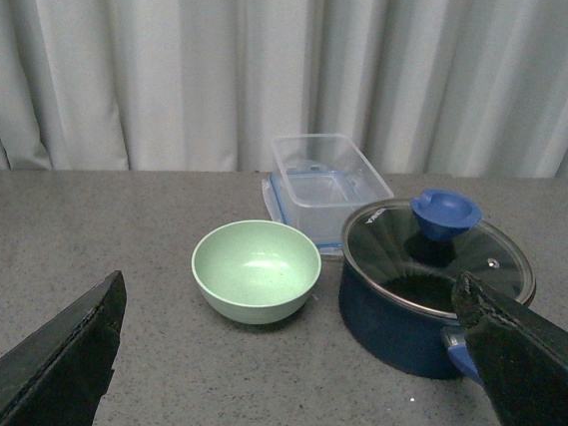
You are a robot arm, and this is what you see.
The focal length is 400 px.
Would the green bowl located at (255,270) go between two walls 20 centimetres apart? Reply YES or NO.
YES
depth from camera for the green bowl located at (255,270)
roughly 47.1 centimetres
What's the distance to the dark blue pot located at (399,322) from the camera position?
roughly 33.9 centimetres
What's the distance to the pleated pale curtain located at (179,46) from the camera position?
roughly 59.4 centimetres
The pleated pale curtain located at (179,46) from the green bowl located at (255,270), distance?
roughly 35.3 centimetres
